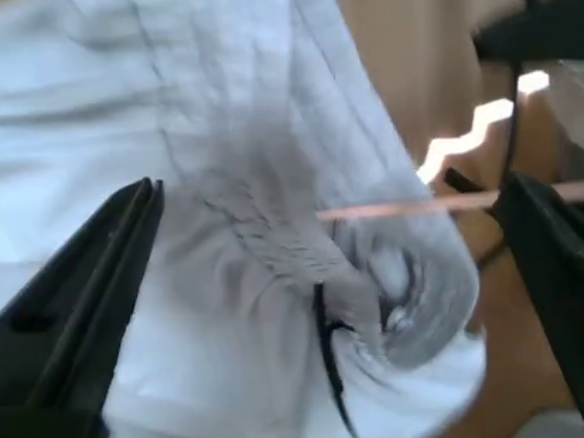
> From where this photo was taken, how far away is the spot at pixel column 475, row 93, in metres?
Around 1.221 m.
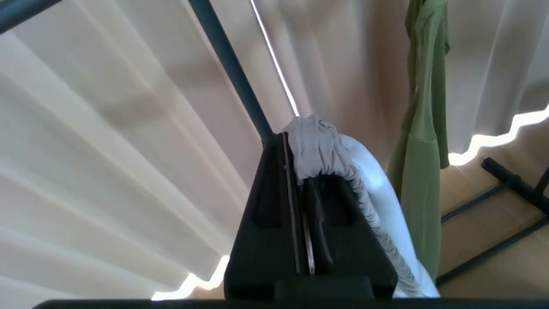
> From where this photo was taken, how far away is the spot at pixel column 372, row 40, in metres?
Around 0.681 m.
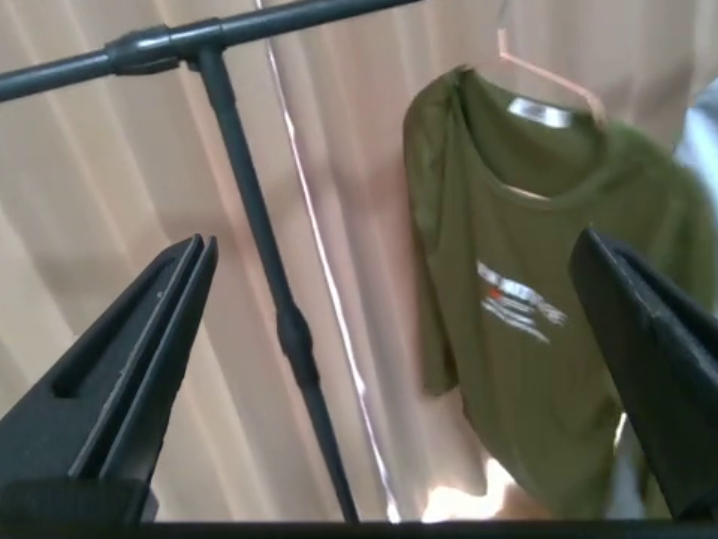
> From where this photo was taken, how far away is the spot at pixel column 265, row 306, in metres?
Around 0.811 m.
